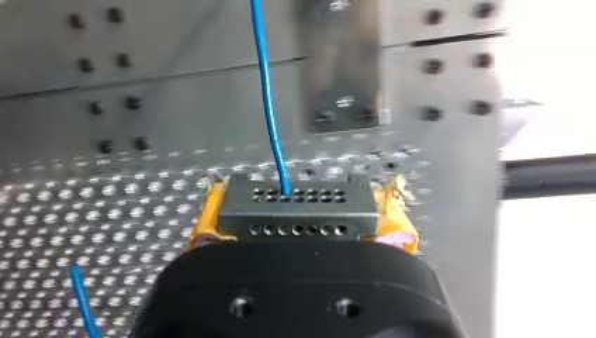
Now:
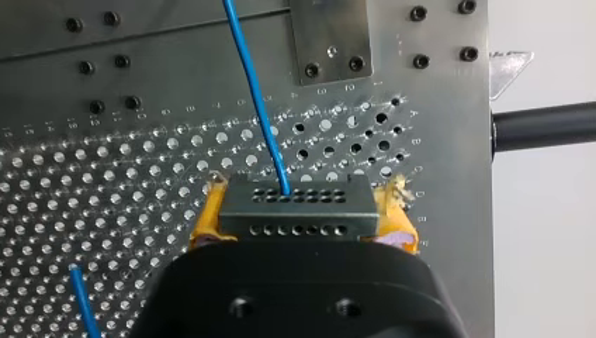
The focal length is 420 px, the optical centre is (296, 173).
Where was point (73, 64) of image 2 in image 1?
[84, 103]
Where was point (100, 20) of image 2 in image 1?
[114, 62]
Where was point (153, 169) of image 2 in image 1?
[161, 209]
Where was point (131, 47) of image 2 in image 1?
[144, 89]
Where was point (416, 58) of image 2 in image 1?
[429, 110]
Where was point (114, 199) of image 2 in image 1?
[118, 237]
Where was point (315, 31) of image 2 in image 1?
[329, 81]
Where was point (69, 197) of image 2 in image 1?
[72, 234]
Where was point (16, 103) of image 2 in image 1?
[23, 139]
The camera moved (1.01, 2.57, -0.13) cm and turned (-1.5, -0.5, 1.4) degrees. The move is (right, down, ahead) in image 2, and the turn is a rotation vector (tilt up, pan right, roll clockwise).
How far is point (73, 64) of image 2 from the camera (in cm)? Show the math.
Same point in image 1: (84, 103)
Lens distortion: small
Corrected for the turn = (84, 103) rotated by (1.5, 0.5, -1.4) degrees = (86, 97)
Shift in y = 97 − 64 = 33 px
Pixels from centre = 97 − 173 = -76 px
Depth = (focal length × move down − pixels from centre × move ahead) ÷ shift = (420 × 2.57 − (-76) × (-0.13)) ÷ 33 = (1079.4 − 9.88) ÷ 33 = 1069.52 ÷ 33 = 32.4 cm
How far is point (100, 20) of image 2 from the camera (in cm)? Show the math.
Same point in image 1: (114, 62)
Lens distortion: small
Corrected for the turn = (114, 62) rotated by (1.5, 0.5, -1.4) degrees = (114, 55)
Shift in y = 55 − 20 = 35 px
Pixels from centre = 55 − 173 = -118 px
Depth = (focal length × move down − pixels from centre × move ahead) ÷ shift = (420 × 2.57 − (-118) × (-0.13)) ÷ 35 = (1079.4 − 15.34) ÷ 35 = 1064.06 ÷ 35 = 30.4 cm
